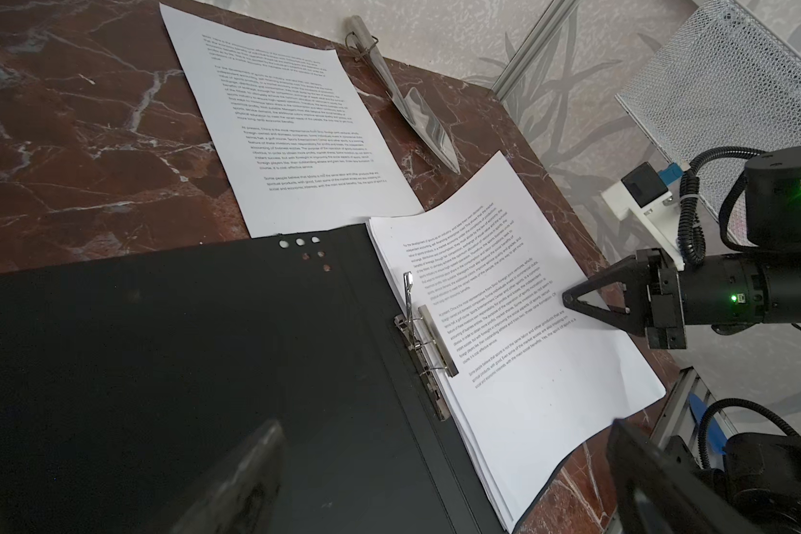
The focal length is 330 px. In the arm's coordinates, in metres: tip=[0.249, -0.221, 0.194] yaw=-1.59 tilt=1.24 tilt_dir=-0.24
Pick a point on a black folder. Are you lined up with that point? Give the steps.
Black folder: at (145, 356)
Going straight down, the gripper lands at: (292, 503)
Error right in the image ≈ -0.110 m
Error up in the image ≈ 0.067 m
Image right, in the arm's axes = (cos(yaw), sin(yaw)) = (cos(-1.59), sin(-1.59)) = (-0.019, -1.000)
Image up, in the arm's axes = (-sin(yaw), cos(yaw)) = (1.000, -0.019)
Move = error right * image right + error up * image up = -0.110 * (-0.019, -1.000) + 0.067 * (1.000, -0.019) = (0.069, 0.109) m
Goal = tip + move = (0.249, -0.221) + (0.069, 0.109) = (0.318, -0.112) m
Length of the move = sqrt(0.069^2 + 0.109^2) = 0.129 m
Lined up (within 0.02 m)? 0.129 >= 0.02, so no
